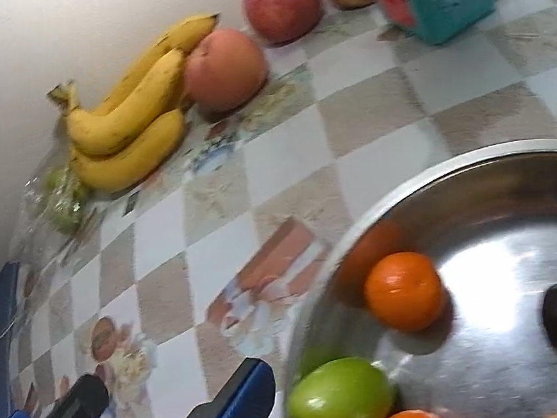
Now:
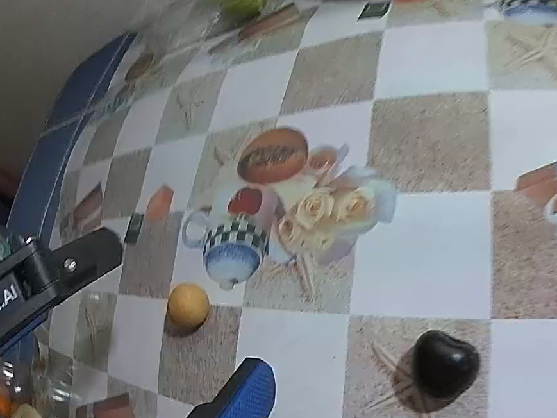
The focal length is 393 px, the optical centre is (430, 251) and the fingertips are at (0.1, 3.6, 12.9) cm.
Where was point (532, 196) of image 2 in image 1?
[214, 321]
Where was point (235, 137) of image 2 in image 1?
[85, 331]
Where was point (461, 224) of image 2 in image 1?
[185, 355]
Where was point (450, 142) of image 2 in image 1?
[173, 298]
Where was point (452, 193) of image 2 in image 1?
[178, 336]
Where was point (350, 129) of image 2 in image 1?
[130, 308]
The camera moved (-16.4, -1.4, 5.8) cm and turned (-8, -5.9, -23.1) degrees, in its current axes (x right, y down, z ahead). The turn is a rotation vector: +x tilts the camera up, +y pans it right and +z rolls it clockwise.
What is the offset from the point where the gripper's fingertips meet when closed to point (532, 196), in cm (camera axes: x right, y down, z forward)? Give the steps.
Match in image 1: (214, 321)
Lens distortion: too large to triangulate
Depth by eye ≈ 18.0 cm
Right of the camera ≈ 4.8 cm
Down from the camera ≈ -2.6 cm
From the fingertips = (right, down, depth) − fingertips = (4.8, -2.6, 18.0) − (0.1, 3.6, 12.9) = (4.7, -6.2, 5.1) cm
If I closed now, would that point be between the fingertips? no
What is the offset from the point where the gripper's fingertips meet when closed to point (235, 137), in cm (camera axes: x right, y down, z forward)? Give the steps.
Match in image 1: (85, 331)
Lens distortion: too large to triangulate
Depth by eye ≈ 23.4 cm
Right of the camera ≈ -13.1 cm
Down from the camera ≈ -7.7 cm
From the fingertips = (right, down, depth) − fingertips = (-13.1, -7.7, 23.4) − (0.1, 3.6, 12.9) = (-13.2, -11.3, 10.5) cm
If I closed now, would that point be between the fingertips? no
